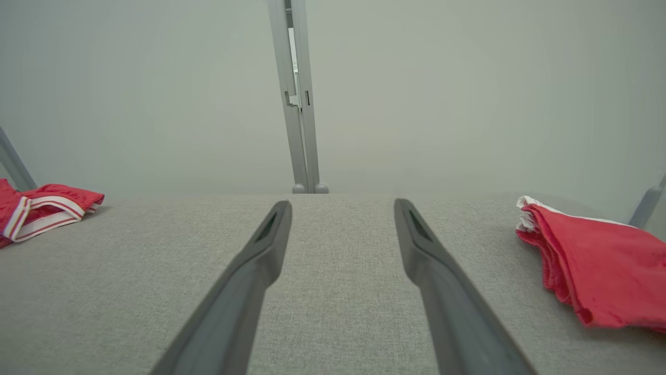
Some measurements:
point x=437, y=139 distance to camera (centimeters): 66.5
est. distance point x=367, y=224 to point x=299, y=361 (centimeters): 18.9
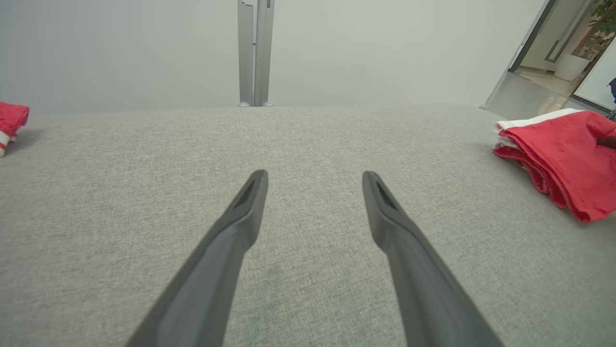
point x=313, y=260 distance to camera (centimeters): 15.4
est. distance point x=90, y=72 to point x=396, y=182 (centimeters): 62.5
